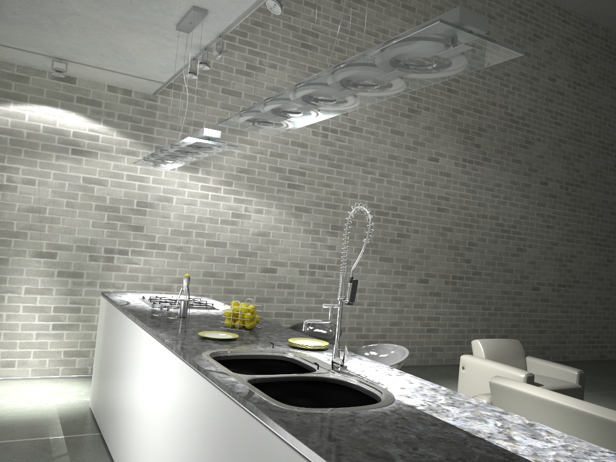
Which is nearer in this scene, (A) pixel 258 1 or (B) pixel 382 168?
(A) pixel 258 1

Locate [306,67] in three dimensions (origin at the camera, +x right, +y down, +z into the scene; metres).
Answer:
(-0.02, -2.03, 6.62)

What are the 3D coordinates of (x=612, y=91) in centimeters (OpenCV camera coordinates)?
(556, -255, 974)

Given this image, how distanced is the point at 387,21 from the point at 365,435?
6.69m

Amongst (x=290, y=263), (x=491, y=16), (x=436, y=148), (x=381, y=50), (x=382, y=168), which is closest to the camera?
(x=381, y=50)

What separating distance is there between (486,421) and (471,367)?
3.99m

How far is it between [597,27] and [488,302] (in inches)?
214

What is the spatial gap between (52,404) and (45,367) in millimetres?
866

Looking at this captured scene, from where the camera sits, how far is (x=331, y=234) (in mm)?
6833

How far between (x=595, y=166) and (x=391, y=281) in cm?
489

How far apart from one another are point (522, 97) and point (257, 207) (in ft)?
16.3

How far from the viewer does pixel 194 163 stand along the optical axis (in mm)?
5942

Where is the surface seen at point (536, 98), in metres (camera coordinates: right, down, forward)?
(3.73, -2.17, 8.72)

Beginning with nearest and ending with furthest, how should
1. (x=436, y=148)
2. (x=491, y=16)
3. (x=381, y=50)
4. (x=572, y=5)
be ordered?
(x=381, y=50) < (x=436, y=148) < (x=491, y=16) < (x=572, y=5)

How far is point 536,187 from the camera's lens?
875 cm

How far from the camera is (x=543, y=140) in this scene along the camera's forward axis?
8.82 m

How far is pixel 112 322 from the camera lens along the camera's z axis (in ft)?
13.0

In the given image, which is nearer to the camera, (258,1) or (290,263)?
(258,1)

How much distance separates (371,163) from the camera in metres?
7.12

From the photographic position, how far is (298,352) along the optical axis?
265cm

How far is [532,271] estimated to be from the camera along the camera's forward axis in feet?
28.6

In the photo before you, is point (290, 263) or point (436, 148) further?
point (436, 148)

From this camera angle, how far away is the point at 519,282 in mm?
8586
